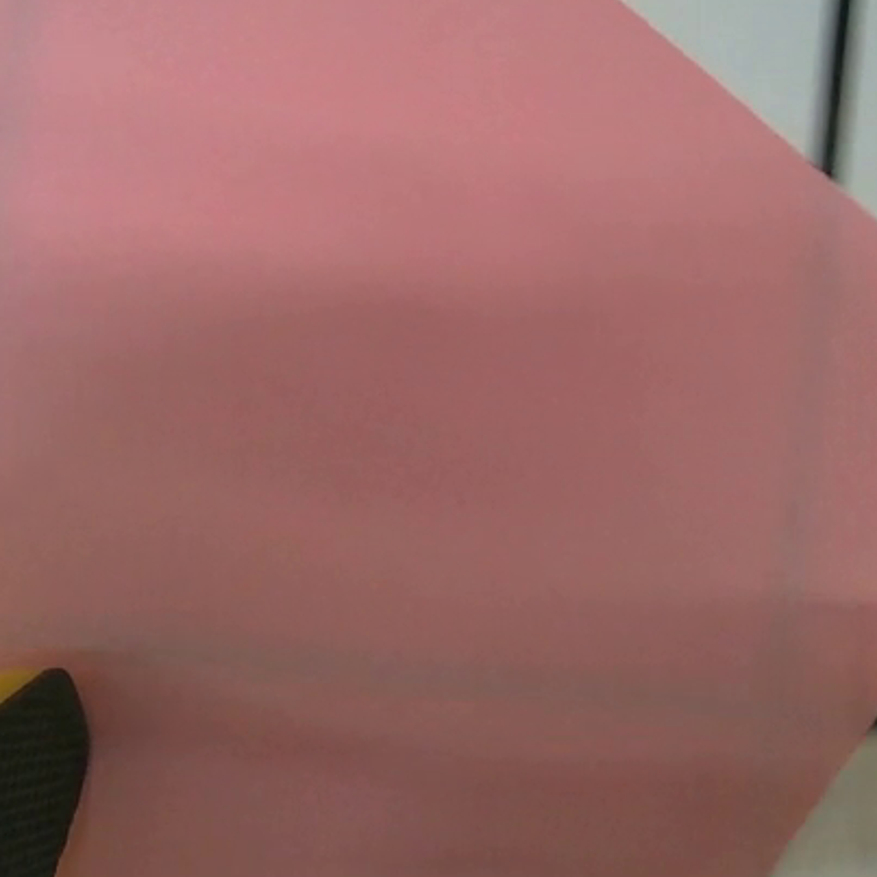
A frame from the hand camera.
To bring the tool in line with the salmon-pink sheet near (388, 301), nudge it left.
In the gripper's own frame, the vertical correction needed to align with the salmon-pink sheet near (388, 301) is 3.7 cm up.
